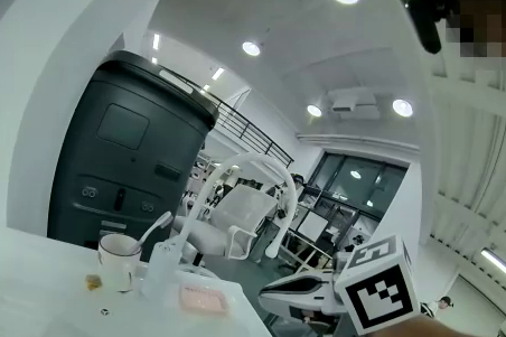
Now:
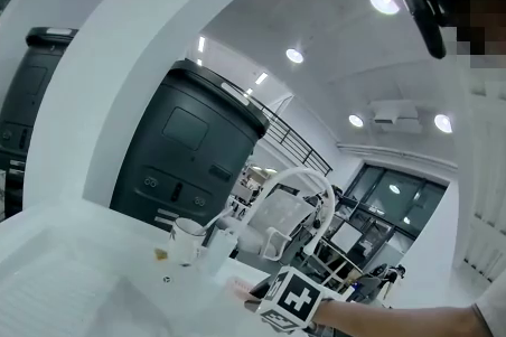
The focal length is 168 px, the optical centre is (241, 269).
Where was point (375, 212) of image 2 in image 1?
[339, 198]
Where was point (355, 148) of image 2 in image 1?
[315, 137]
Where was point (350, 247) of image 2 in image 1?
[318, 236]
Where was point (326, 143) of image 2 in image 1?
[286, 135]
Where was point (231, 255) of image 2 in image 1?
[194, 263]
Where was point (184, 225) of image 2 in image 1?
[112, 245]
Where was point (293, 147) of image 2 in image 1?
[253, 141]
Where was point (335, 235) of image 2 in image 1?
[302, 225]
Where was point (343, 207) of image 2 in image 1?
[307, 197]
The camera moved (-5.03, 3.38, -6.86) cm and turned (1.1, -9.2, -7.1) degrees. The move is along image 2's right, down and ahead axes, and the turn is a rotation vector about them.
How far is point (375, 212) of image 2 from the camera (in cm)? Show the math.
Same point in image 1: (339, 198)
Lens distortion: too large to triangulate
Depth ≈ 443.9 cm
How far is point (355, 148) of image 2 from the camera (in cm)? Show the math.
Same point in image 1: (315, 137)
Lens distortion: too large to triangulate
Depth ≈ 462.3 cm
